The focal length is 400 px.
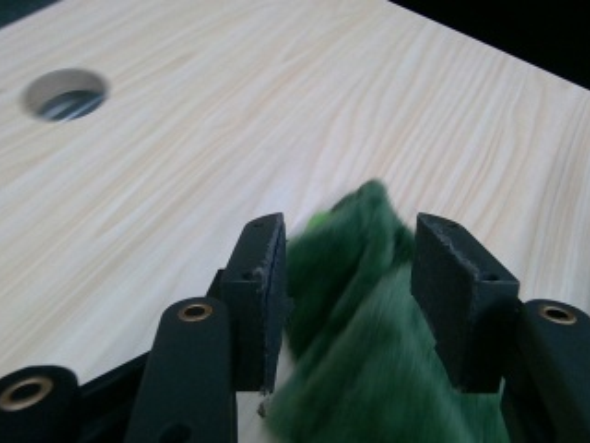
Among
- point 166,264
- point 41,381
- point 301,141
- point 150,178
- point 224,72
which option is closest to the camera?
point 41,381

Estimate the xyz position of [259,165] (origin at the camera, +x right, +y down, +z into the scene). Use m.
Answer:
(-0.021, -0.034, 0.243)

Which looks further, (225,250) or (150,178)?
(150,178)

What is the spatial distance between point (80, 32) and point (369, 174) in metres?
0.236

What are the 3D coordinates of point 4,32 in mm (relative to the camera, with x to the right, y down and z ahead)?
(-204, -133, 291)

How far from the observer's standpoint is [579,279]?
0.709ft

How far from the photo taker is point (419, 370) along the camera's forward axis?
17.5 centimetres

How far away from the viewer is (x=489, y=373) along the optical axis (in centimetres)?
7.6

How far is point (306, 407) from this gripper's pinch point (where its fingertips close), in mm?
92

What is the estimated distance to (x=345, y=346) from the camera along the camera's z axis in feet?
0.600

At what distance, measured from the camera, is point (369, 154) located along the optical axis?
10.05 inches

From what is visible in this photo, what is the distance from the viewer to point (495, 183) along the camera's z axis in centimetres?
25.1

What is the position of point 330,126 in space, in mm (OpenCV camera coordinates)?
(24, -63, 266)

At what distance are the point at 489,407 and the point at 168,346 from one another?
16.5 cm

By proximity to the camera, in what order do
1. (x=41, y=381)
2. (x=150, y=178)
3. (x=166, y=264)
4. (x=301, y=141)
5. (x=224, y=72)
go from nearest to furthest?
(x=41, y=381)
(x=166, y=264)
(x=150, y=178)
(x=301, y=141)
(x=224, y=72)

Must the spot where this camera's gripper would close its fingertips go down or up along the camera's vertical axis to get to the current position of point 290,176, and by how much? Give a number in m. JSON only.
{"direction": "up", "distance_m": 0.035}

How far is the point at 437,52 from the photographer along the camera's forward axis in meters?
0.323

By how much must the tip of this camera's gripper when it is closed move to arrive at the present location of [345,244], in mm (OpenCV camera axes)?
(11, 5, 96)

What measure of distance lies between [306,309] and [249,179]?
0.279ft

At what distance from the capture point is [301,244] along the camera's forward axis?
8.18 inches

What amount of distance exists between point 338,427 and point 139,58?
268 mm

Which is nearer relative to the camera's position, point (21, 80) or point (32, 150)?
point (32, 150)

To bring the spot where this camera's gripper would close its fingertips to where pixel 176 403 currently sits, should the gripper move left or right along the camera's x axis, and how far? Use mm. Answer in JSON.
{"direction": "left", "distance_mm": 31}

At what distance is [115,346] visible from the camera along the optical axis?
0.180 m

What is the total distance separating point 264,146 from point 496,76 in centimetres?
20.4

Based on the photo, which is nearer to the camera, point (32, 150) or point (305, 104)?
point (32, 150)

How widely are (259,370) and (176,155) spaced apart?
0.625 feet
